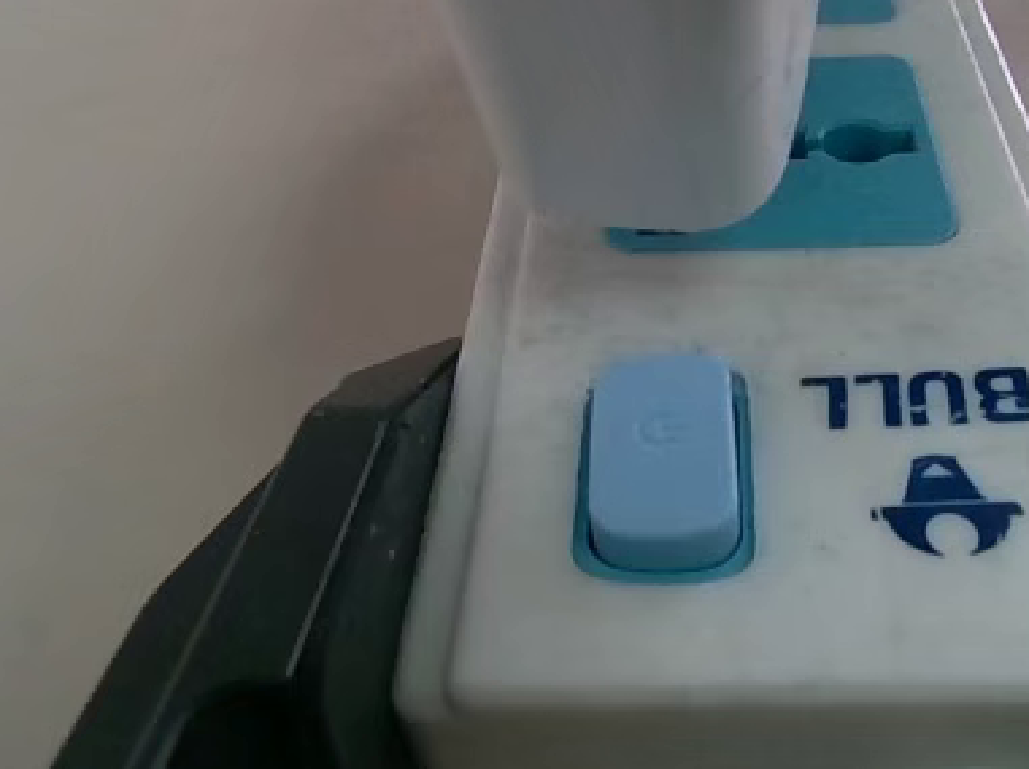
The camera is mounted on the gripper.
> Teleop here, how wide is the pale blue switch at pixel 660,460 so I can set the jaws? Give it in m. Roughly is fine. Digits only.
0.01
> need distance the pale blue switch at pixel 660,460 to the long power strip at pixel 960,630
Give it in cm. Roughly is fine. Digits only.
2
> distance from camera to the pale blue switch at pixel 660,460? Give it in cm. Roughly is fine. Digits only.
8
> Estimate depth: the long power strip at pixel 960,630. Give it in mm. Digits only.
70
